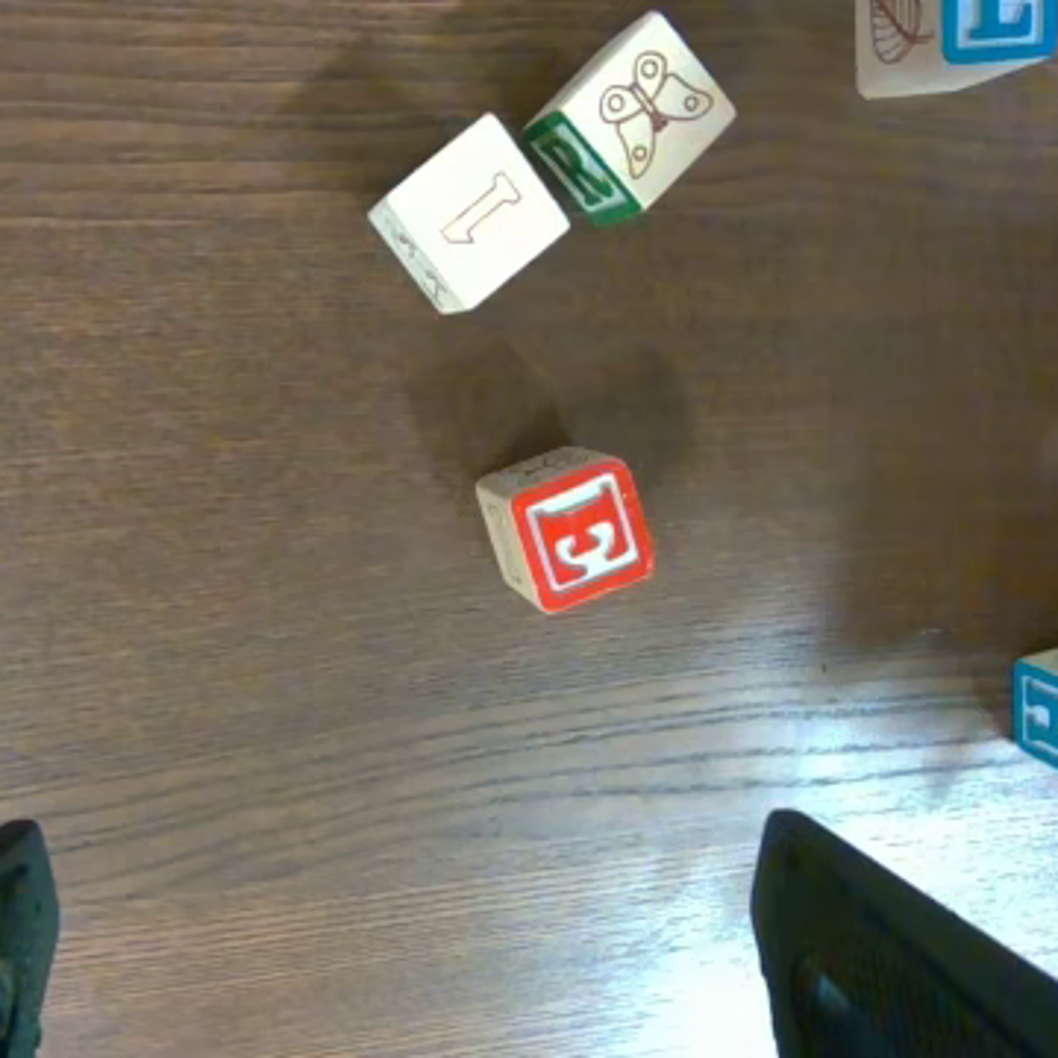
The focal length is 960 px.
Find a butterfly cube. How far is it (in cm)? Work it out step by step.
Location: (627, 127)
Opposite edges: (580, 72), (680, 171)
Size in pixels = sqrt((680 - 580)^2 + (171 - 72)^2) = 141 px
Real size: about 3.1 cm
Distance from the camera = focal length * real size / size in pixels = 960 * 3.1 / 141 = 21.1 cm
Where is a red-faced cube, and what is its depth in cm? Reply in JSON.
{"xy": [562, 509], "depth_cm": 22.1}
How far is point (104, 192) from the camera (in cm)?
21.9
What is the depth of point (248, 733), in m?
0.249
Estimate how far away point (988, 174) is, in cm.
25.9
